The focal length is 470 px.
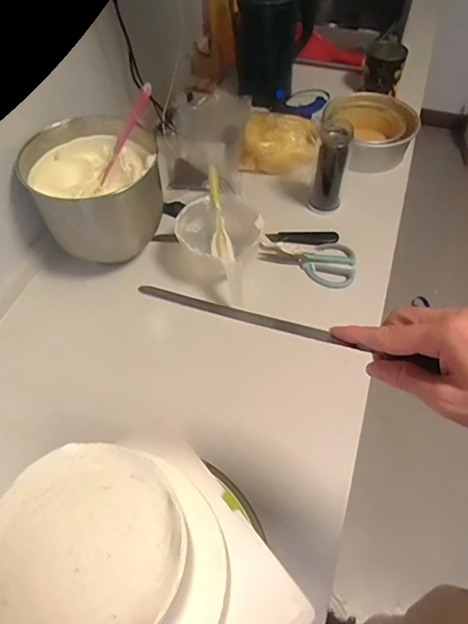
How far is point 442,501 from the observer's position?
1.424 m

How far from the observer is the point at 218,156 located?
3.370 ft

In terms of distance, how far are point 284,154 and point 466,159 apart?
169.6 cm

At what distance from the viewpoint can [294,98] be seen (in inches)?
50.48

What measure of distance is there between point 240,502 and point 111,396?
28.7 centimetres

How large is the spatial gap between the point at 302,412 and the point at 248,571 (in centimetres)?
25.3

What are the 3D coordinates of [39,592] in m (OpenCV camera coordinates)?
(-0.134, 0.192, 0.325)

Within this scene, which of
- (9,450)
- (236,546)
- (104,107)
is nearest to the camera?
(236,546)

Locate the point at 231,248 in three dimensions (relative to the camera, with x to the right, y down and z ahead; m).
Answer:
(-0.006, -0.119, 0.892)

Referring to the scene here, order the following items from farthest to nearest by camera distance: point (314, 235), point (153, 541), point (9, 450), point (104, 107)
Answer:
point (104, 107), point (314, 235), point (9, 450), point (153, 541)

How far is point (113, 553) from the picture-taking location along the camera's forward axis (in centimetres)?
34.2

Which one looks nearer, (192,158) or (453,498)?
(192,158)

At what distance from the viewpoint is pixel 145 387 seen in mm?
722

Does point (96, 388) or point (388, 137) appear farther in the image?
point (388, 137)

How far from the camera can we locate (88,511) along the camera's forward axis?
36.0cm

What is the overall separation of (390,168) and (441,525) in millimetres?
1066

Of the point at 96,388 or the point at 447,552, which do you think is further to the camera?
the point at 447,552

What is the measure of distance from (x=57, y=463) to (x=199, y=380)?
1.133ft

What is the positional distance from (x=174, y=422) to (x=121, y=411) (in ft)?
0.274

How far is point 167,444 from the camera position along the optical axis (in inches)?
21.48

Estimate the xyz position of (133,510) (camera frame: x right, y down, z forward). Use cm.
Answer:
(-7.6, 15.0, 35.8)

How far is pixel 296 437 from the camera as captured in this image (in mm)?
698

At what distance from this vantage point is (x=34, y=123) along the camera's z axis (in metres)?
1.018
